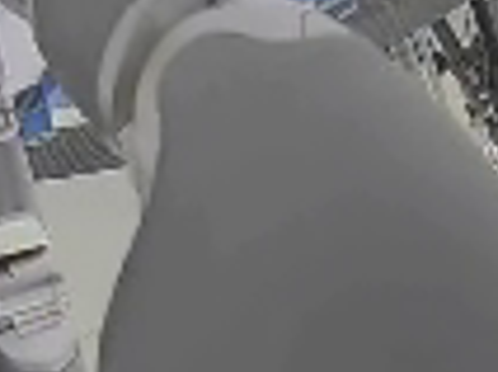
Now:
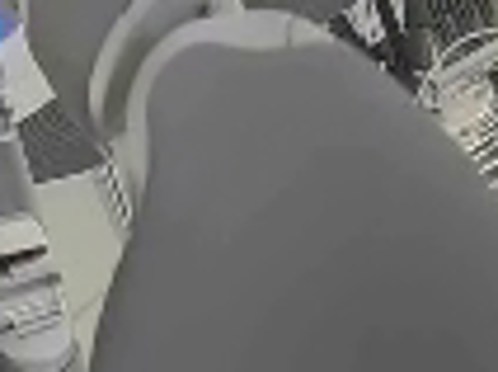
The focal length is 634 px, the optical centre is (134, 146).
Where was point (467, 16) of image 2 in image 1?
out of view
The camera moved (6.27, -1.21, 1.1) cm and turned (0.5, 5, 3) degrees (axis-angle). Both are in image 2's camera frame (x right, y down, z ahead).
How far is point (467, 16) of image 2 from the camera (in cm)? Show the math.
In image 1: out of view, so can't triangulate
Depth ≈ 262.9 cm
